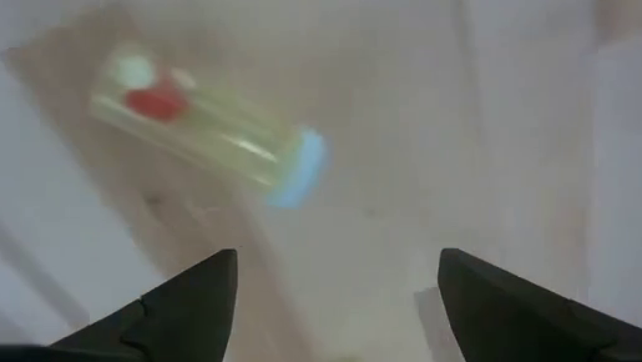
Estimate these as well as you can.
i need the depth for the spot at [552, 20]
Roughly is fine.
14 cm.
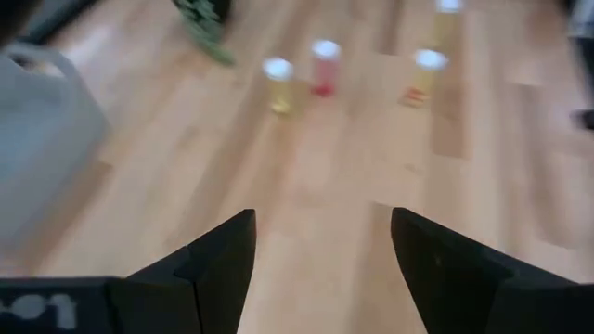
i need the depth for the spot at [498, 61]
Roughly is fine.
40 cm.
